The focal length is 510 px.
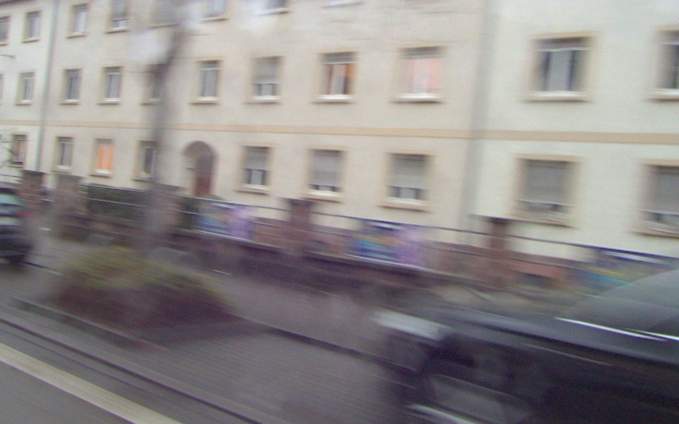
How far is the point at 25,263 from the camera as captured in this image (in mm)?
8164

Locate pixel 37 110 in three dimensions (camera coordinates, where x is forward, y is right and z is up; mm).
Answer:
(23098, -14491, 4692)

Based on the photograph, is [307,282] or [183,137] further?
[183,137]

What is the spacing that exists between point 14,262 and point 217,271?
369 cm

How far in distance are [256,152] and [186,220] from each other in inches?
191

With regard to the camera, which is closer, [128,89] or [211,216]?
[211,216]

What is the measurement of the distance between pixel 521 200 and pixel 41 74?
22.0 meters

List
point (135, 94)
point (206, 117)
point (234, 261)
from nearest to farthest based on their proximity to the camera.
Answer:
point (234, 261)
point (206, 117)
point (135, 94)

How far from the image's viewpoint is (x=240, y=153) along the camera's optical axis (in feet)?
58.0

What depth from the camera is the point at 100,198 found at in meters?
12.6

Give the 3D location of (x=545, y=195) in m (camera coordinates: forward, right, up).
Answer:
(13.58, 5.22, 0.41)

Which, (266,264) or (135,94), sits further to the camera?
(135,94)

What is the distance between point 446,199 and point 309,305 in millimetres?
7530

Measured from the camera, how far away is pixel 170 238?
11.0 meters

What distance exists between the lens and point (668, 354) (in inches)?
118

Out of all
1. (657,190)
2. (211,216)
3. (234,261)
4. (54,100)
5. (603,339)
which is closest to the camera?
(603,339)

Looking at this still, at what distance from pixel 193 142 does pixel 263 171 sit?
3320mm

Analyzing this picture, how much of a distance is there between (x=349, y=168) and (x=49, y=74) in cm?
1637

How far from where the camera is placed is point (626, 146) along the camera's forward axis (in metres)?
12.8

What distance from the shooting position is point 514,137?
543 inches

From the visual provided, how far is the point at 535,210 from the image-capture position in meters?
13.4

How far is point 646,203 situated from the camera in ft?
41.1

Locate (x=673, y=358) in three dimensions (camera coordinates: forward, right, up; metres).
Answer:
(2.90, 1.77, -0.76)
